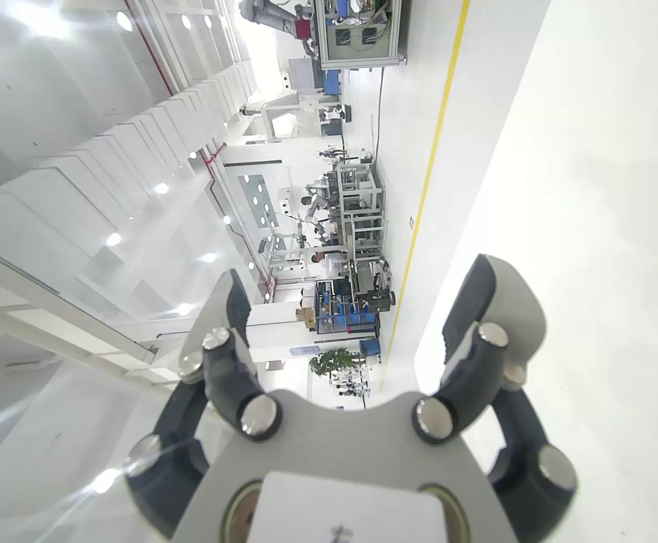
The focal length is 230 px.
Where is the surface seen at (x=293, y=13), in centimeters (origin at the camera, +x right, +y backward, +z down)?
(-66.2, -273.8, -287.2)

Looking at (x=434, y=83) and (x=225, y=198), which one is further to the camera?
(x=225, y=198)

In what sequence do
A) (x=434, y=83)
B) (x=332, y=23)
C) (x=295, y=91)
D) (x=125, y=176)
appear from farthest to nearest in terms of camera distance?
(x=295, y=91)
(x=125, y=176)
(x=332, y=23)
(x=434, y=83)

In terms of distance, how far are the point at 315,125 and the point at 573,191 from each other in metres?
7.30

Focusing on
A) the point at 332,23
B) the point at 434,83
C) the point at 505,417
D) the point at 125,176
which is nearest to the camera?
the point at 505,417

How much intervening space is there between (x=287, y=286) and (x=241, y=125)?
16.183 feet

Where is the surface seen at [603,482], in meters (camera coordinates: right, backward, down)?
(0.226, -0.200, 0.203)

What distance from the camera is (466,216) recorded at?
1.65 metres

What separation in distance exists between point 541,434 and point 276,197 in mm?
7562

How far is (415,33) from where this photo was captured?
2221 millimetres

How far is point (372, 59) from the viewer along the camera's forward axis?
2.53 meters

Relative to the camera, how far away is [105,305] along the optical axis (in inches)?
143.86

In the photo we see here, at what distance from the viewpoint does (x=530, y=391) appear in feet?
0.92

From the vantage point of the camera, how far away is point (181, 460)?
0.205ft

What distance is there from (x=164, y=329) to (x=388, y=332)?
4717mm

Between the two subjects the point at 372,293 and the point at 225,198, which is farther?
the point at 225,198

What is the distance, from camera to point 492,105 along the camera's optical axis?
129.4cm

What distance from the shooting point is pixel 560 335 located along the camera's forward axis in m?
0.23

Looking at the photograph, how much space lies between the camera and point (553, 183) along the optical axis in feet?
0.73

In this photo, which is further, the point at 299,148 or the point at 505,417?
the point at 299,148

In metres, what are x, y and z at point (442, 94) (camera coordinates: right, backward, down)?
(0.750, -1.834, -1.278)

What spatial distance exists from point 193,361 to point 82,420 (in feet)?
18.55

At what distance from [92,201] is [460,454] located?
4505 millimetres
